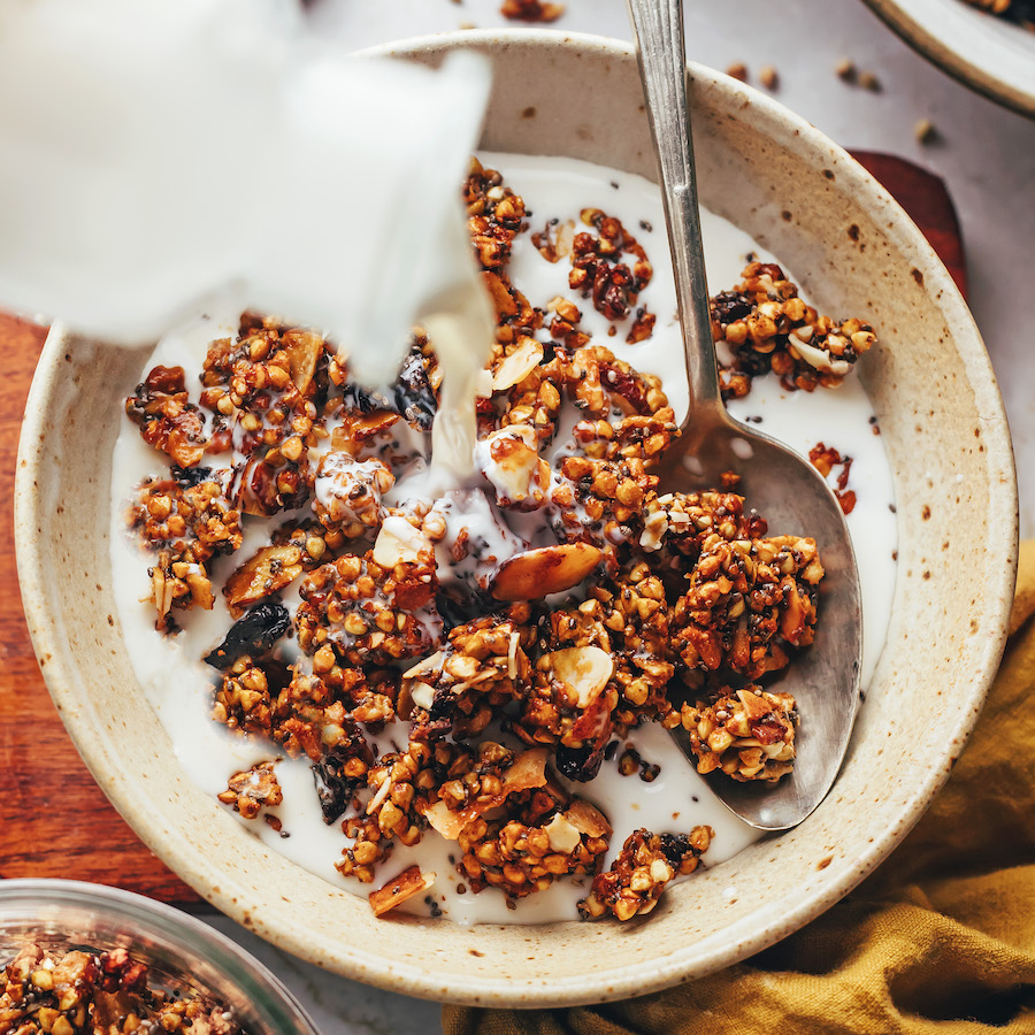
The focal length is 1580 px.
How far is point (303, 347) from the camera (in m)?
0.246
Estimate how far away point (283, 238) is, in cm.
19.1
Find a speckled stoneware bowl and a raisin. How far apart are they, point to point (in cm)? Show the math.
Speckled stoneware bowl: at (907, 680), depth ≈ 24.9 cm
Raisin: at (339, 772), depth ≈ 23.9 cm
Difference in the image plane ≈ 8.9 cm
Depth difference = 24.9 − 23.9 = 1.0 cm
Total distance = √(difference in the image plane² + depth difference²) = √(8.9² + 1.0²) = 9.0 cm
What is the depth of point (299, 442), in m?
0.240
